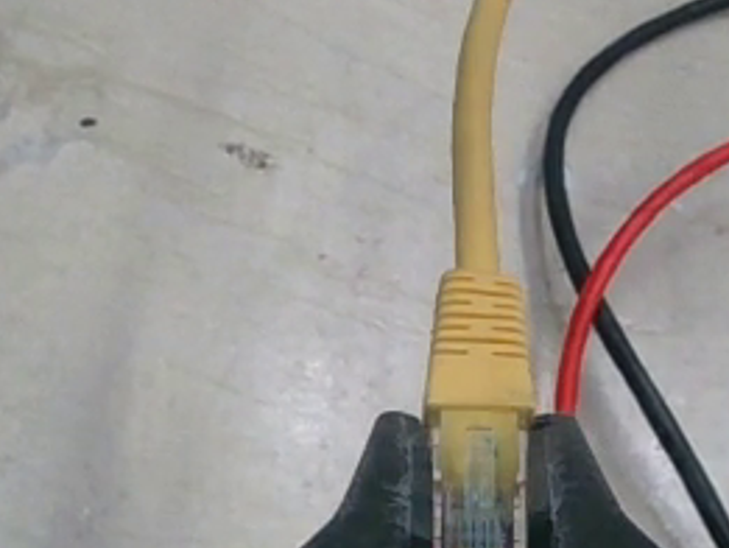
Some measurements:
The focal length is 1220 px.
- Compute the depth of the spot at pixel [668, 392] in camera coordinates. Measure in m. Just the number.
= 0.328
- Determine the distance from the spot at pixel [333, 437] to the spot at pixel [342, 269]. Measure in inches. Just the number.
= 2.0
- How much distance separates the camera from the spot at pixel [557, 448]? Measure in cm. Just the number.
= 13.5
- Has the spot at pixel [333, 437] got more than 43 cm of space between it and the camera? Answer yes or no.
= no
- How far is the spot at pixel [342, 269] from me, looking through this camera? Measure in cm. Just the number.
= 33.8
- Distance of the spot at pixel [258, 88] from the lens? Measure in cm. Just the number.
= 36.7
